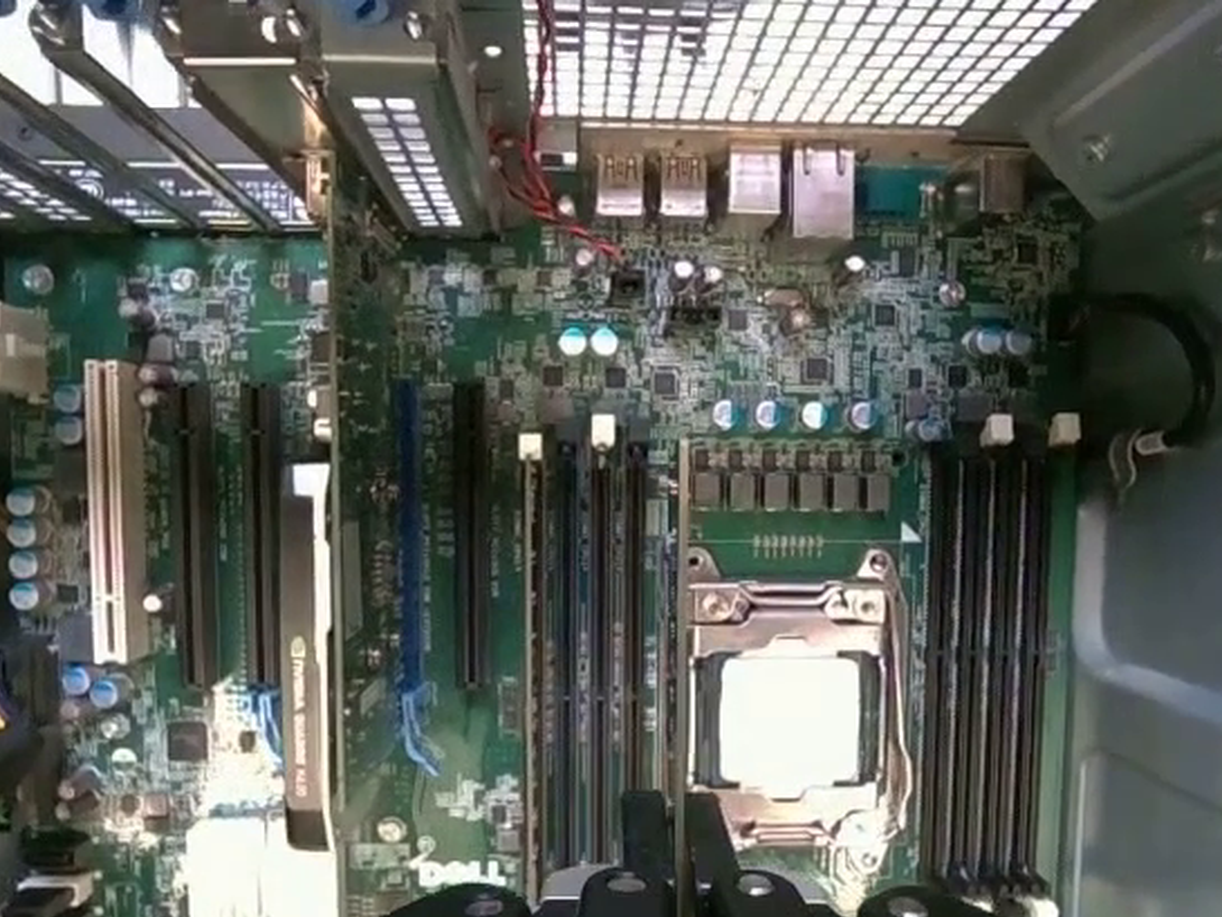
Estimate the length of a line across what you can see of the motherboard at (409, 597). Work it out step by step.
True size ~ 31.5 cm
Endpoints: (14, 607), (1066, 582)
Size in the image = sqrt((1066 - 14)**2 + (607 - 582)**2) = 1052 px
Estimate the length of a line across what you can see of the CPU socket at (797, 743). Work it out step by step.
True size ~ 8.2 cm
Endpoints: (794, 581), (800, 846)
Size in the image = sqrt((800 - 794)**2 + (846 - 581)**2) = 265 px
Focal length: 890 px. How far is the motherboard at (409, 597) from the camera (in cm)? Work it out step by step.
Depth = focal length * true size / size in the image = 890 * 31.5 / 1052 = 26.6 cm
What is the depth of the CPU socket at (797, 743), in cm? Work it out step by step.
Depth = focal length * true size / size in the image = 890 * 8.2 / 265 = 27.5 cm
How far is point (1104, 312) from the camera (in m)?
0.26
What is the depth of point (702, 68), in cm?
19.4
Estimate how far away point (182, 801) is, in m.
0.27
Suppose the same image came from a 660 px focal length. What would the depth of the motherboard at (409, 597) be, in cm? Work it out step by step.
Depth = focal length * true size / size in the image = 660 * 31.5 / 1052 = 19.8 cm
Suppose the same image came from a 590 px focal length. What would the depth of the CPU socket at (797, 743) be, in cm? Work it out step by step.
Depth = focal length * true size / size in the image = 590 * 8.2 / 265 = 18.3 cm
